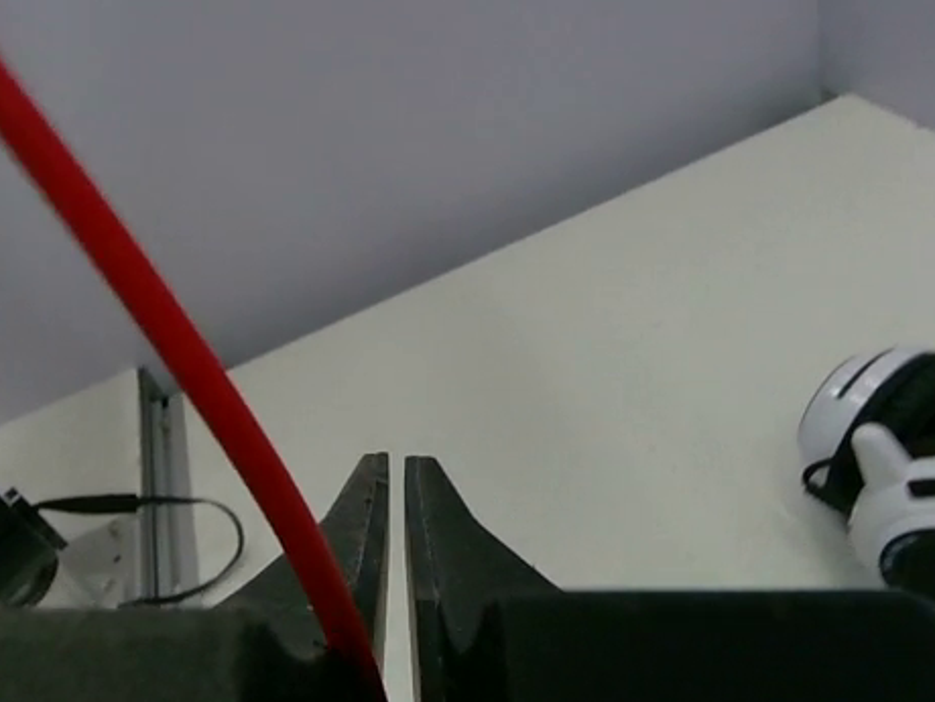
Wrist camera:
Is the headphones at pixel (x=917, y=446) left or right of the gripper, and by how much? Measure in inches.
Roughly 9.5in to the right for the headphones at pixel (x=917, y=446).
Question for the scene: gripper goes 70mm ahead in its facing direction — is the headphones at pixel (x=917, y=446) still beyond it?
yes
